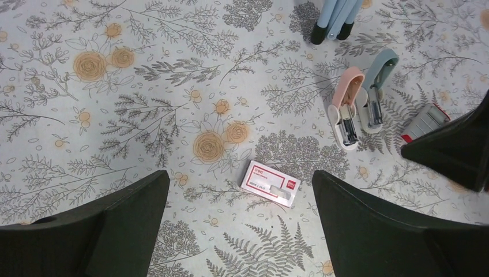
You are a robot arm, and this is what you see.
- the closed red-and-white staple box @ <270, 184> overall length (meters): 0.069
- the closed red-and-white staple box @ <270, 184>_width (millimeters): 38
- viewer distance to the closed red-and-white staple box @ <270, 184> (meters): 0.307
